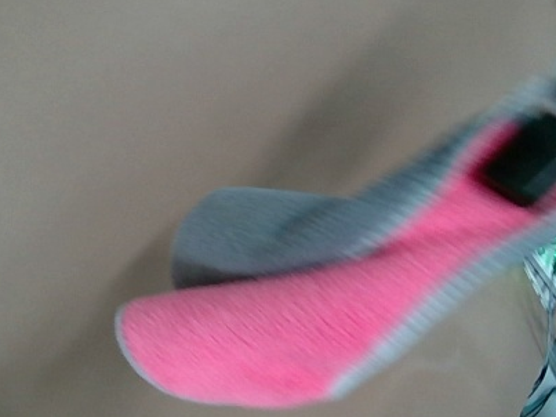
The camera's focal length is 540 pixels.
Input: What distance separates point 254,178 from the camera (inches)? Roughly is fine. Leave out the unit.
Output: 24
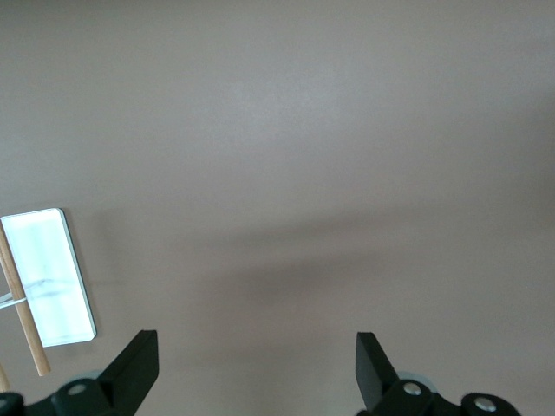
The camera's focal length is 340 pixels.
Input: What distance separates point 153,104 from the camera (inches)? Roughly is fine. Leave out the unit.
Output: 21
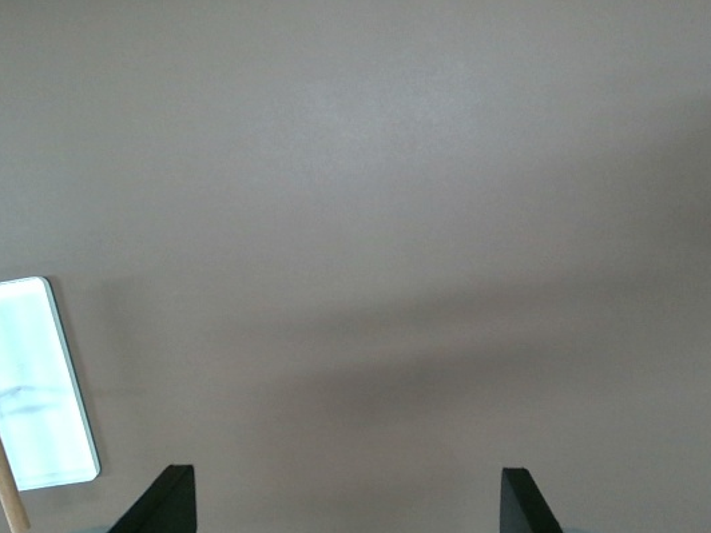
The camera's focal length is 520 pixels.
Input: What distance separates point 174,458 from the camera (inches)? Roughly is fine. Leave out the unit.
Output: 24
